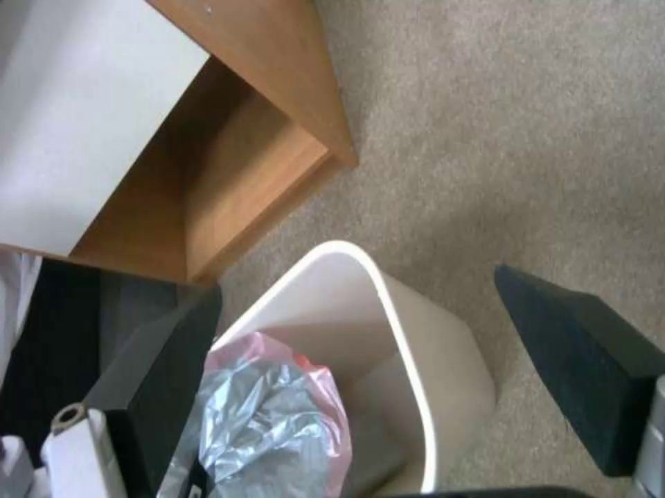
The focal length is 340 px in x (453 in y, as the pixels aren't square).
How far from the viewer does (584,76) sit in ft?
1.290

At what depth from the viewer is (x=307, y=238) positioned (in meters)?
0.602

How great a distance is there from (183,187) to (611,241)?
0.735m

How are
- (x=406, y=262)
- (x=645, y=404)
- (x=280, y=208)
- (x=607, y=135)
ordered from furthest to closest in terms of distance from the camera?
(x=280, y=208) → (x=406, y=262) → (x=607, y=135) → (x=645, y=404)

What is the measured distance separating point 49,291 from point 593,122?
796 mm

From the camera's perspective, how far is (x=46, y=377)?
502 millimetres

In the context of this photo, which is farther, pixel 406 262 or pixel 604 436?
pixel 406 262

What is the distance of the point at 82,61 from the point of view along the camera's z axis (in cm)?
31.2

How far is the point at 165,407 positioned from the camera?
3.33 inches

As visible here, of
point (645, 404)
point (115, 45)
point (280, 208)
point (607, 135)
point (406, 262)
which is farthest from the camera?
point (280, 208)

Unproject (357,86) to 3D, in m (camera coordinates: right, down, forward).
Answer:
(0.040, -0.216, 0.591)

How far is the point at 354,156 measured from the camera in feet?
1.830

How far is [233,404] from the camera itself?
27.7cm

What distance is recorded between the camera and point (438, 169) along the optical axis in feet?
1.585

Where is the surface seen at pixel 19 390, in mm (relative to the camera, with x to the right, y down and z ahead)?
(-443, 148, 466)

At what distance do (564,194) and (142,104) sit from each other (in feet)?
1.577

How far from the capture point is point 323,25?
0.656 m

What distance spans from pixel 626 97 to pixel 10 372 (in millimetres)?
821

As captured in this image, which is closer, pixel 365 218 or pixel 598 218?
pixel 598 218

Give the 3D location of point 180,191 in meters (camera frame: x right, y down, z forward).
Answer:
(-0.336, -0.097, 0.730)

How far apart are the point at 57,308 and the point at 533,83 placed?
2.485 feet

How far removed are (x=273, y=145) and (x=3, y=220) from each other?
36.9 centimetres

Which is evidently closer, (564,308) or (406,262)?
(564,308)
